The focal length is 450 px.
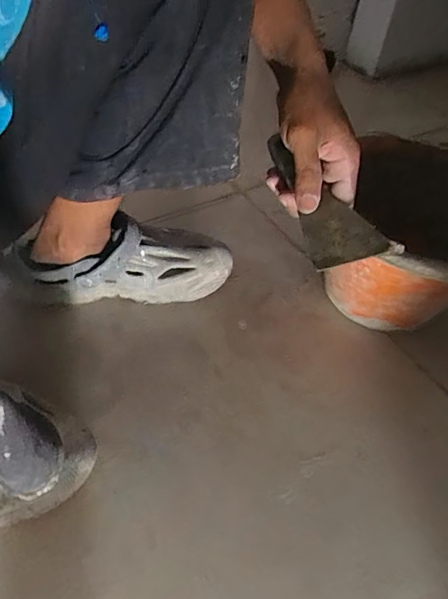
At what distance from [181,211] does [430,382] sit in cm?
44.2

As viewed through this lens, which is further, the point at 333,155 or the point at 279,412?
the point at 279,412

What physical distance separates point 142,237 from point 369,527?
385 mm

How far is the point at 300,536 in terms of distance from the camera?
401 millimetres

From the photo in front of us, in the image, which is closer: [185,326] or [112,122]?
[112,122]

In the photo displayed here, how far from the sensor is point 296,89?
35.7 cm

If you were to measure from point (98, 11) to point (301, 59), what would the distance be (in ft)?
0.518

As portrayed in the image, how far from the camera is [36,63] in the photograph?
0.332 m

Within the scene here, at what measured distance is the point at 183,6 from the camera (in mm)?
332

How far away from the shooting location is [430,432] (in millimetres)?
486

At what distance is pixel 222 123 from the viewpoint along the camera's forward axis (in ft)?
1.440

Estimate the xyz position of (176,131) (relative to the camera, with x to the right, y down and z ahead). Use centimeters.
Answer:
(-4.6, -16.1, 42.8)

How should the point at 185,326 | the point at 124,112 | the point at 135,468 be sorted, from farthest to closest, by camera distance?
the point at 185,326, the point at 135,468, the point at 124,112

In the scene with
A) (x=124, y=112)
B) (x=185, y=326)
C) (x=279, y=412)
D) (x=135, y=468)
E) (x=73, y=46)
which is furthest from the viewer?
(x=185, y=326)

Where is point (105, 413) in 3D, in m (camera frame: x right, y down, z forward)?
(-0.123, 0.118, 0.467)

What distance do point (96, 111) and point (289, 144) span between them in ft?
0.542

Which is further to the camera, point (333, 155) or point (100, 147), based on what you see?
point (100, 147)

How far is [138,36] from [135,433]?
35.5cm

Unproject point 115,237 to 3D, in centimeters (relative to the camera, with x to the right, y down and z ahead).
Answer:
(-12.6, -7.2, 52.0)

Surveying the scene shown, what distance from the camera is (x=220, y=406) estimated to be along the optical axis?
0.481 metres

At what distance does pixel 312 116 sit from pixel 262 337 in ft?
0.899

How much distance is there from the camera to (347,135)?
36.5cm

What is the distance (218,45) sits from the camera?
38.4cm
